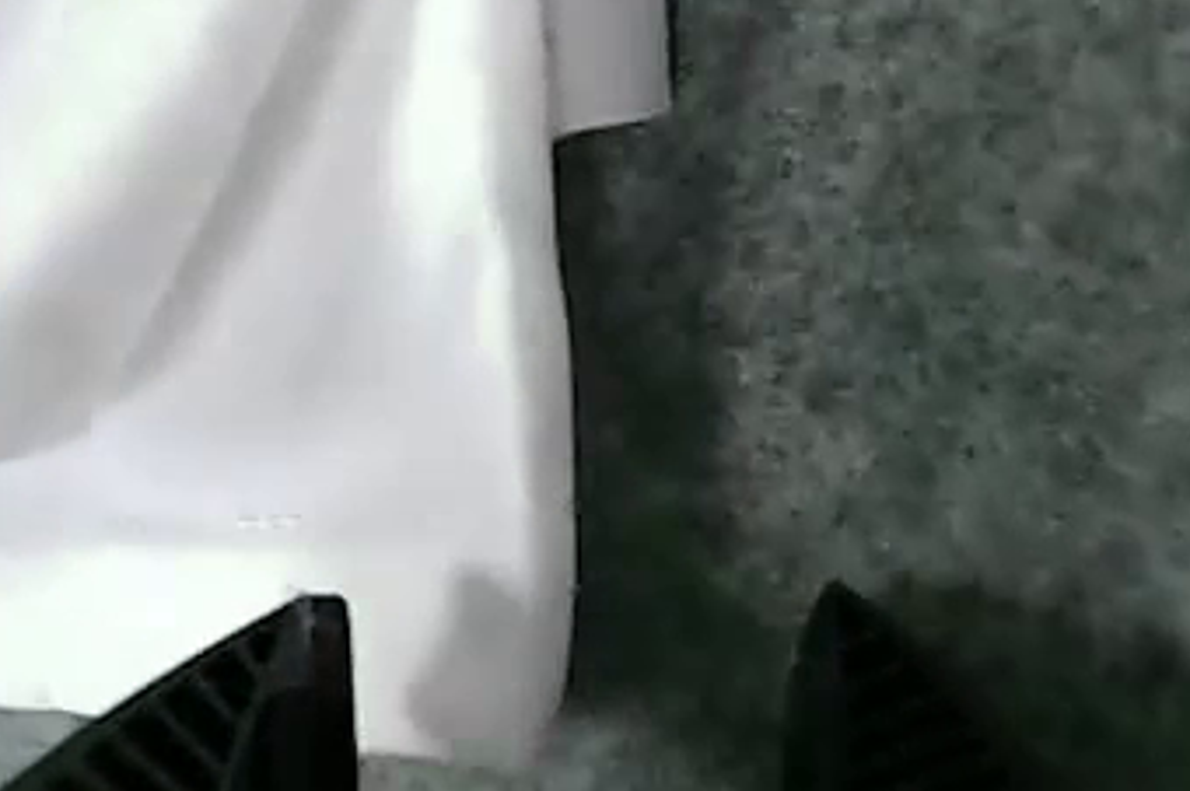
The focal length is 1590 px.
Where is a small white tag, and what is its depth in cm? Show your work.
Location: (603, 36)
Edge pixels: (549, 48), (671, 45)
Apparent size = √((671 − 549)² + (48 − 45)²) = 122 px
Real size ≈ 1.2 cm
Distance from the camera = focal length × real size / apparent size = 1590 × 1.2 / 122 = 15.6 cm
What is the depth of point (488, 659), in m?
0.15
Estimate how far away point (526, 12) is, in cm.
15.4
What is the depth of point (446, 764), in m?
0.16
